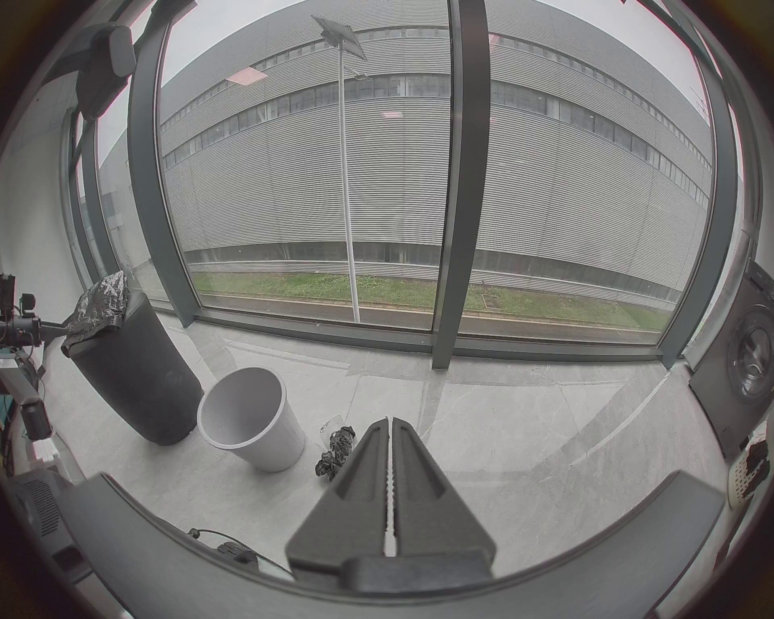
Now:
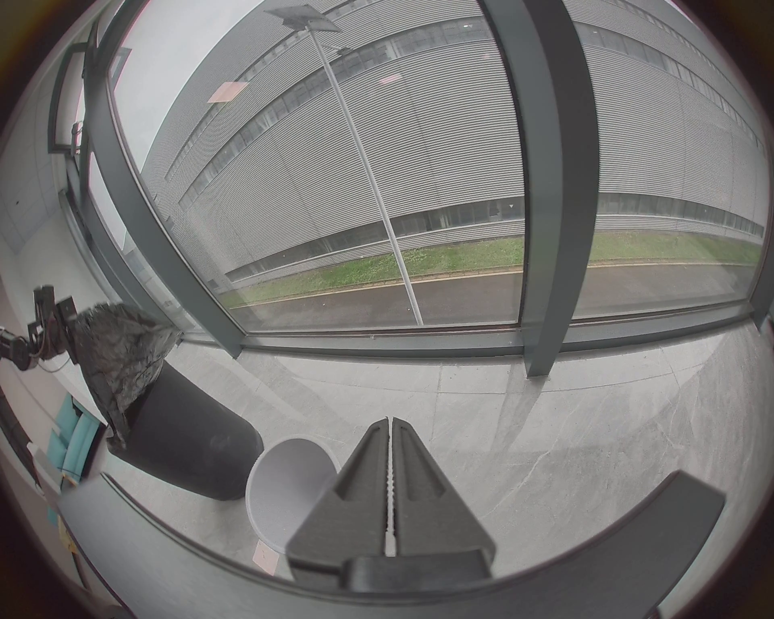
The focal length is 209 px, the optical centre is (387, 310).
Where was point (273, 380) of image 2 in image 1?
[222, 348]
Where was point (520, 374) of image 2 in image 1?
[427, 366]
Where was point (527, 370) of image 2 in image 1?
[432, 363]
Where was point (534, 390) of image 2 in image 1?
[435, 378]
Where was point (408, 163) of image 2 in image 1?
[372, 202]
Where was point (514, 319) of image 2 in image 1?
[429, 327]
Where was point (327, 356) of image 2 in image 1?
[276, 335]
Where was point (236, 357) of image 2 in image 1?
[187, 326]
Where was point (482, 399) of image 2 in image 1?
[395, 378]
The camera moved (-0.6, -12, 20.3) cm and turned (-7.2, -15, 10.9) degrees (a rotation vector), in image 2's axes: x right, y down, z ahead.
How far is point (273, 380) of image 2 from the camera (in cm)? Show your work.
Same point in image 1: (222, 348)
Lens distortion: too large to triangulate
Estimated depth: about 83.5 cm
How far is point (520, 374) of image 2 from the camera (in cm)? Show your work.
Same point in image 1: (427, 366)
Lens distortion: too large to triangulate
Estimated depth: about 53.6 cm
